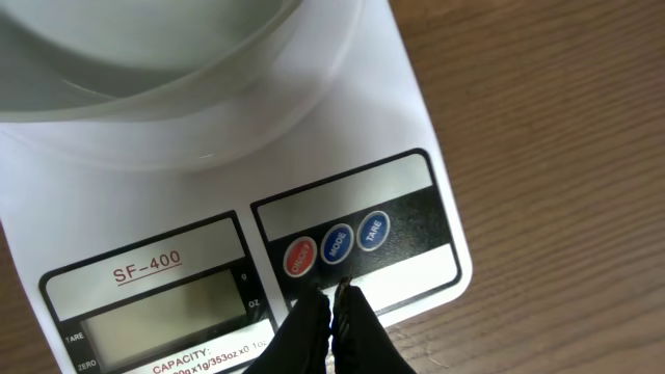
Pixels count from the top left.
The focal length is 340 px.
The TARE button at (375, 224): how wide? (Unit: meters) 0.012 metres
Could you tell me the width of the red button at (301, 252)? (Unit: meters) 0.011 metres
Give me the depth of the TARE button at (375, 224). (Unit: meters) 0.126 metres
